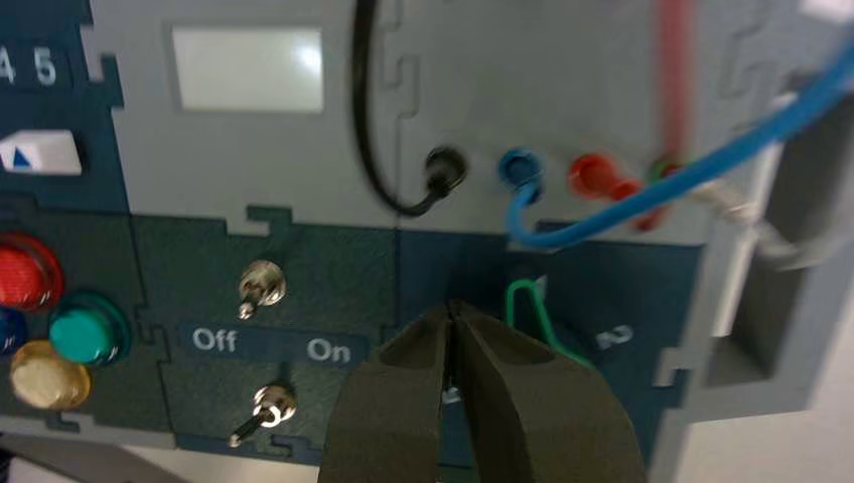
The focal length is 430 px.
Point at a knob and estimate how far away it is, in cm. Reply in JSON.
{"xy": [30, 274], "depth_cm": 16.0}
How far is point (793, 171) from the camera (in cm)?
14.0
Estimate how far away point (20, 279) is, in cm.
16.0
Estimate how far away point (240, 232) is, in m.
0.152
